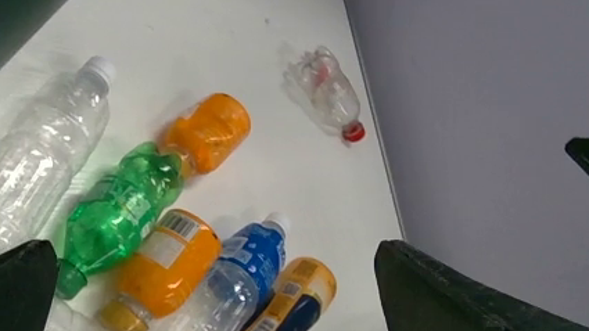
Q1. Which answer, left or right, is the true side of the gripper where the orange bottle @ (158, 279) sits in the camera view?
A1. left

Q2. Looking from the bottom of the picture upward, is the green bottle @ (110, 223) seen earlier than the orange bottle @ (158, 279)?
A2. no

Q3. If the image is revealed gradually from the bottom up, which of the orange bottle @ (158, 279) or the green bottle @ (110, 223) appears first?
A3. the orange bottle

